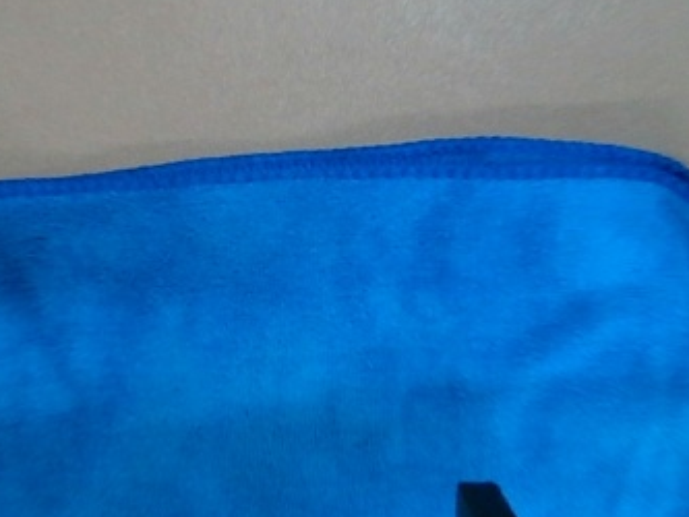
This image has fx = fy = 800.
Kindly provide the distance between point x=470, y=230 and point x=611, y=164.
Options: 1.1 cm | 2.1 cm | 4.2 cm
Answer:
4.2 cm
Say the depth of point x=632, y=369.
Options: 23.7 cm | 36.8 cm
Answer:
23.7 cm
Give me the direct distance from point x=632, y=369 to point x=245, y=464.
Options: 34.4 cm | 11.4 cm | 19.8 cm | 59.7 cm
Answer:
11.4 cm
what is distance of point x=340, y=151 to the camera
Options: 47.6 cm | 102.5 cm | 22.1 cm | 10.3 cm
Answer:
22.1 cm
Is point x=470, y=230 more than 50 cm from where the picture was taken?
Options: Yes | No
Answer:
No
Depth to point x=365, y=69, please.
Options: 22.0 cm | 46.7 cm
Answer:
22.0 cm
